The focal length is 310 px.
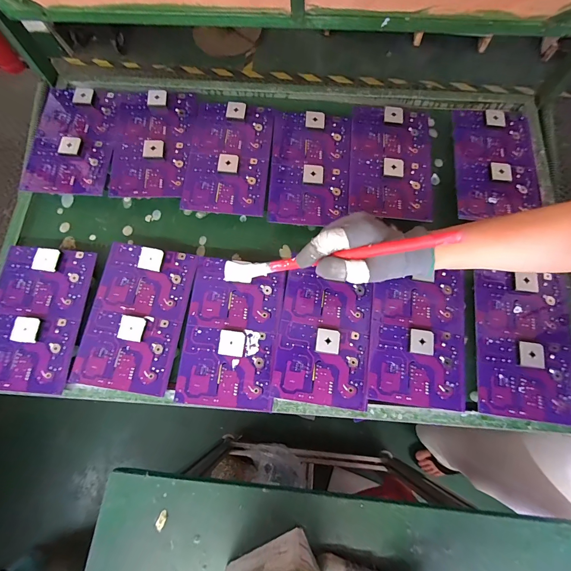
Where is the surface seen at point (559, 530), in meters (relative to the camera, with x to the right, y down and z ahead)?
(0.360, 0.322, 0.411)

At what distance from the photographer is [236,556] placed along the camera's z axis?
0.409 metres

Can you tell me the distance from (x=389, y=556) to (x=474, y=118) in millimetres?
656

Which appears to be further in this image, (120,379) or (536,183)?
(536,183)

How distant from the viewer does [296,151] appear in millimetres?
496

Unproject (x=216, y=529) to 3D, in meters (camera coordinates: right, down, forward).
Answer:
(-0.092, 0.328, 0.419)

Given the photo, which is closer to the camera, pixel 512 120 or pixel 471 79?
pixel 512 120

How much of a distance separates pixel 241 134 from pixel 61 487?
137.7cm

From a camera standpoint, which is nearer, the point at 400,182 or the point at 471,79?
the point at 400,182

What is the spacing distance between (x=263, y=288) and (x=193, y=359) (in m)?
0.134

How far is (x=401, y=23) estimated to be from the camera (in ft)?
1.426

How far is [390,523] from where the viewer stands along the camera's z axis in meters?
0.416

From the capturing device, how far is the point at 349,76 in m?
1.717

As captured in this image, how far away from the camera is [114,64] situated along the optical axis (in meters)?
1.783

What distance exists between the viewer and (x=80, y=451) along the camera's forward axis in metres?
1.192

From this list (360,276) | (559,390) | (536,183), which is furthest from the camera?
(536,183)

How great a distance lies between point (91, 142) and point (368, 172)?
0.449m

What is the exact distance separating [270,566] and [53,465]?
4.077 ft

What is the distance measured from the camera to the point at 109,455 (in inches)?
47.02

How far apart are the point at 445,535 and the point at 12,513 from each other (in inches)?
55.41

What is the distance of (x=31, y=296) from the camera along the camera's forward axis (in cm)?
44.1

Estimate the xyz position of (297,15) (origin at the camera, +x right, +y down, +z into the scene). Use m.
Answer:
(0.016, -0.373, 0.432)

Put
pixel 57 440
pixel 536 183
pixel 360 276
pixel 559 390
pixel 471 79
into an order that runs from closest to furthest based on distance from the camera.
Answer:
1. pixel 360 276
2. pixel 559 390
3. pixel 536 183
4. pixel 57 440
5. pixel 471 79
